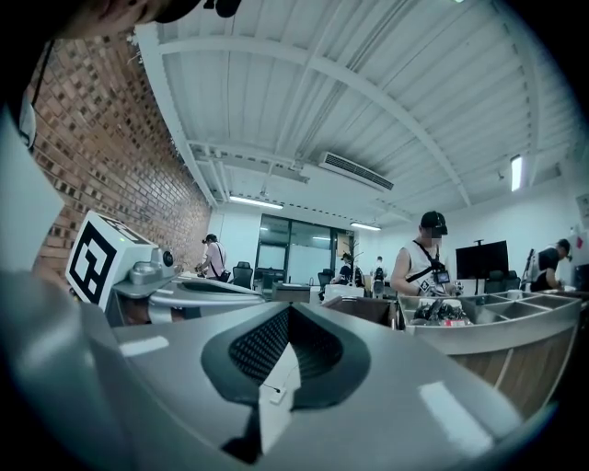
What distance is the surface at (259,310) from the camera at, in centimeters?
approximately 8 cm
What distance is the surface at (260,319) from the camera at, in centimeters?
approximately 7 cm
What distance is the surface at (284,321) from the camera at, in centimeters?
approximately 9 cm
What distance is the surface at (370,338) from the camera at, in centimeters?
approximately 5 cm
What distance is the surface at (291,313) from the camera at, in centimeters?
approximately 10 cm
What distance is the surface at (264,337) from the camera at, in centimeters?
approximately 7 cm
